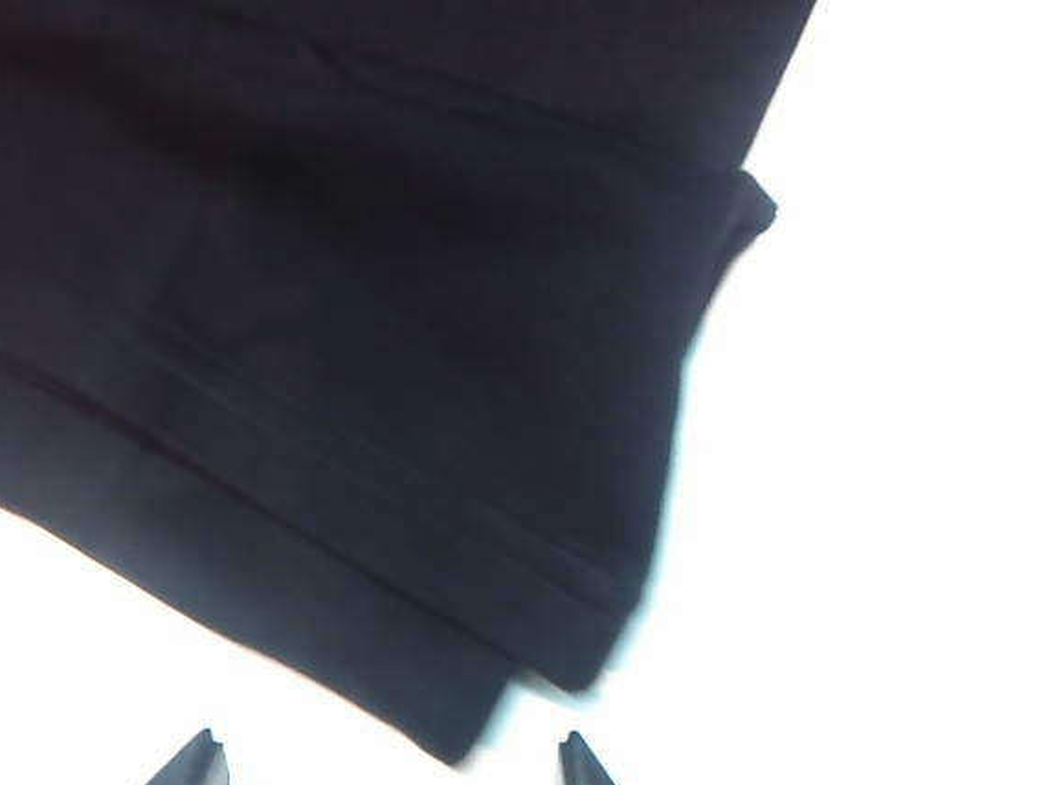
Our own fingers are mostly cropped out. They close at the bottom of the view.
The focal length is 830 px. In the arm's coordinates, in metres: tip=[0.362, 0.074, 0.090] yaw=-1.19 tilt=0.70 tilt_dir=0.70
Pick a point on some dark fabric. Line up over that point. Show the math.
Dark fabric: pixel (312, 329)
Going straight down, the gripper lands at: (508, 678)
Offset right in the picture: about -0.040 m
Offset up in the picture: about 0.066 m
Picture right, in the arm's axes = (cos(yaw), sin(yaw)) = (cos(-1.19), sin(-1.19)) = (0.372, -0.928)
Picture up, in the arm's axes = (-sin(yaw), cos(yaw)) = (0.928, 0.372)
Move = offset right * picture right + offset up * picture up = -0.040 * (0.372, -0.928) + 0.066 * (0.928, 0.372) = (0.046, 0.062) m
New position = tip + move = (0.362, 0.074) + (0.046, 0.062) = (0.408, 0.136) m
Length of the move = sqrt(0.046^2 + 0.062^2) = 0.077 m
Lined up before moving (within 0.02 m)? 0.077 >= 0.02, so no
